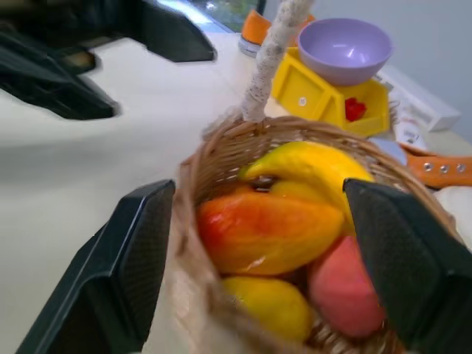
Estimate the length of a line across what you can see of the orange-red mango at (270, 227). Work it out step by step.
Physical size ≈ 5.5 cm
Edges: (268, 276), (272, 193)
Size in pixels = sqrt((272 - 268)^2 + (276 - 193)^2) = 83 px
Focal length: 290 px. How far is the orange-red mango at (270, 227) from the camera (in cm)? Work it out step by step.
Depth = focal length * physical size / size in pixels = 290 * 5.5 / 83 = 19.2 cm
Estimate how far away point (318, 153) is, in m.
0.216
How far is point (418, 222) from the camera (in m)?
0.067
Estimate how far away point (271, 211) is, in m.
0.185
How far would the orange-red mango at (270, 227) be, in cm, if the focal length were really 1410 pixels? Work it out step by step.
Depth = focal length * physical size / size in pixels = 1410 * 5.5 / 83 = 93.4 cm
